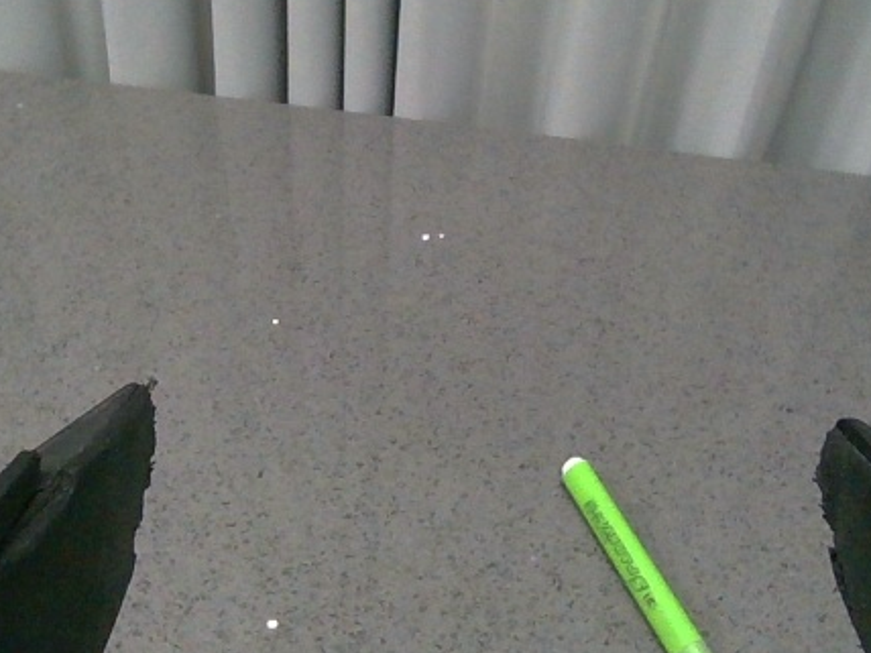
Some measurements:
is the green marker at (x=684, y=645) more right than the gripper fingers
Yes.

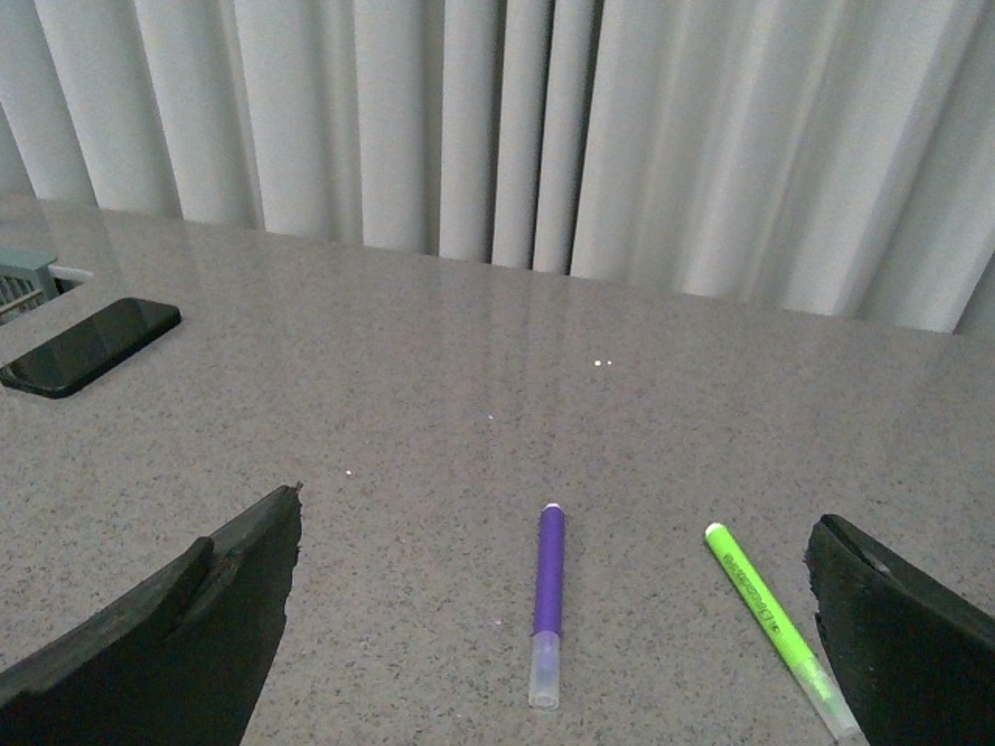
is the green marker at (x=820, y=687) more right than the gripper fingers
Yes.

